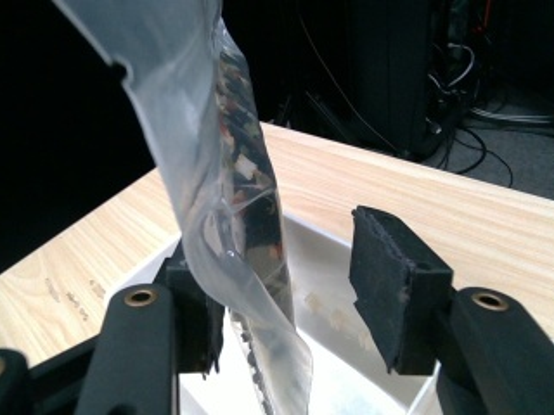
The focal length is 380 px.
<question>Which lies at a shorter distance from the camera: the point at <9, 229> or the point at <521, 230>?</question>
<answer>The point at <521, 230></answer>
<question>How far away does the point at <397, 293> sit from the point where this was shot? A rough figure will do.</question>
<answer>77 millimetres</answer>
<question>Between the point at <520, 35> and the point at <466, 296>, which is further from where the shot was taken?</question>
<answer>The point at <520, 35></answer>
<question>Depth reading at the point at <234, 381>? A rough figure will do.</question>
<answer>269 millimetres</answer>
<question>Depth reading at the point at <435, 322>? A rough figure will do.</question>
<answer>74 millimetres</answer>
